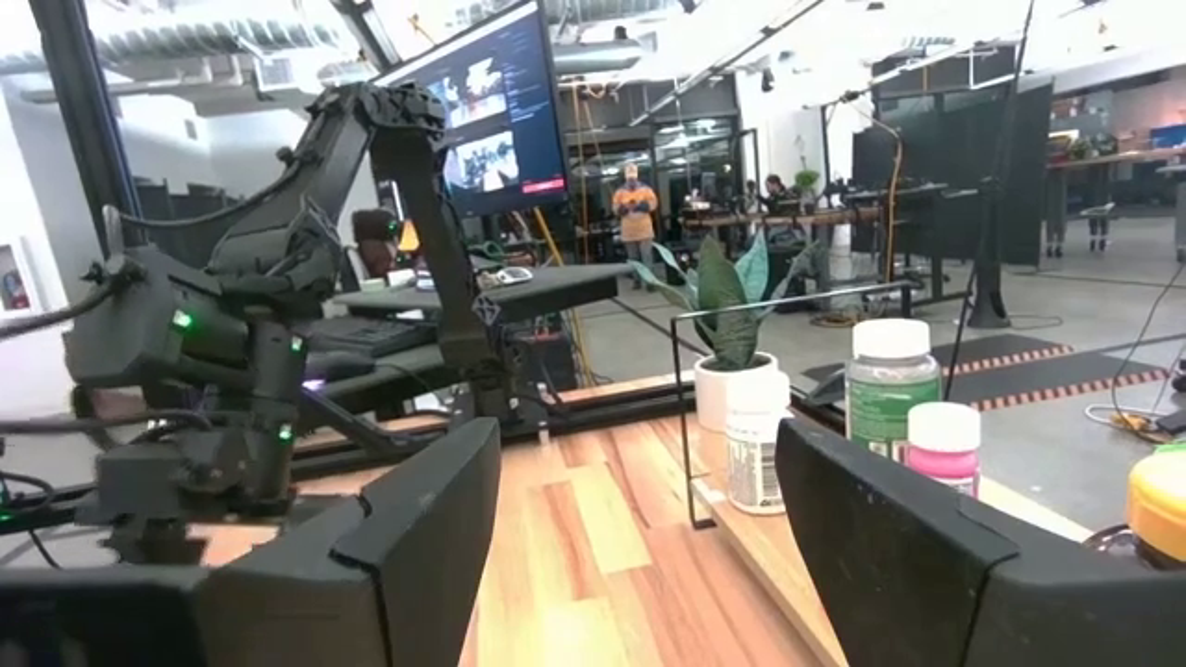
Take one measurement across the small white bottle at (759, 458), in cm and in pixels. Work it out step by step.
True size ≈ 9.7 cm
Opposite edges: (759, 377), (759, 514)
Apparent size = 514 − 377 = 137 px
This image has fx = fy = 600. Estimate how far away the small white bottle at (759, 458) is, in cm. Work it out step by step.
Distance = focal length × true size ÷ apparent size = 600 × 9.7 ÷ 137 = 42.5 cm
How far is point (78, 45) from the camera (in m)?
0.596
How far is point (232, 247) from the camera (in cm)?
40.5
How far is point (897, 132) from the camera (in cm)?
379.2
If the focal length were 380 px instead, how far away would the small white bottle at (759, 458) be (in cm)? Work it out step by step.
Distance = focal length × true size ÷ apparent size = 380 × 9.7 ÷ 137 = 26.9 cm
